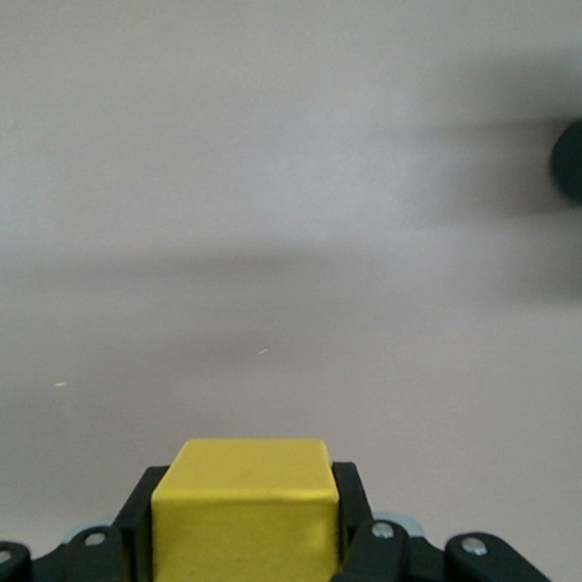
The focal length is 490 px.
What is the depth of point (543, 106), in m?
0.51
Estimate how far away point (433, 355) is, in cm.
56.7
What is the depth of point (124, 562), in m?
0.11
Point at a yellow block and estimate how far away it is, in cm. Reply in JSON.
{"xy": [242, 492], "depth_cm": 13.0}
